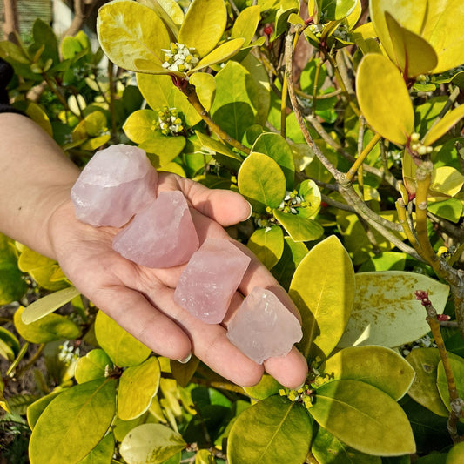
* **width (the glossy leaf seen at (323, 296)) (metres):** 0.038
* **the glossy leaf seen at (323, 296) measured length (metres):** 0.072
